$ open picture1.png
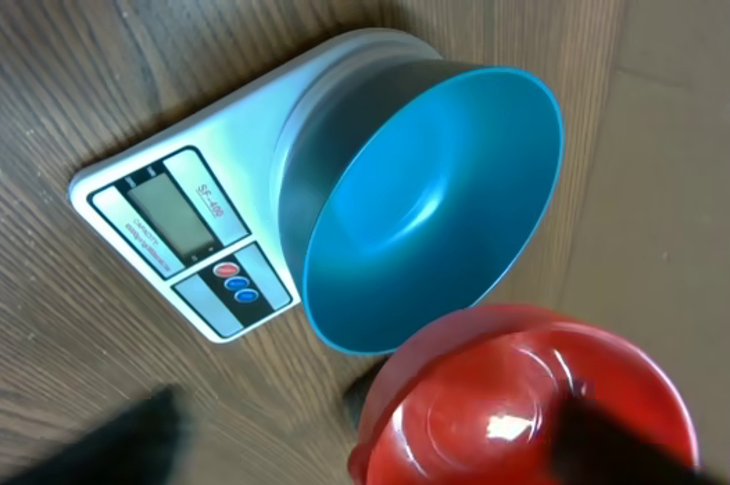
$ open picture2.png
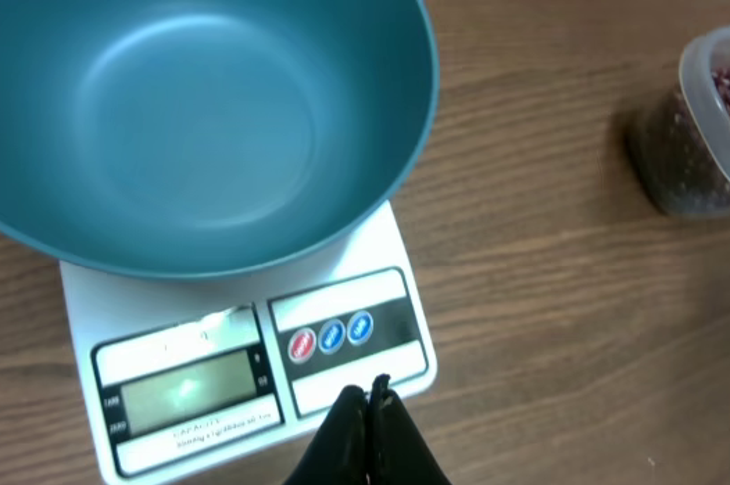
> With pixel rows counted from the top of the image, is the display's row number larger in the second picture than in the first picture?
yes
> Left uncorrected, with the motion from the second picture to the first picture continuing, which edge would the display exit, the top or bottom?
top
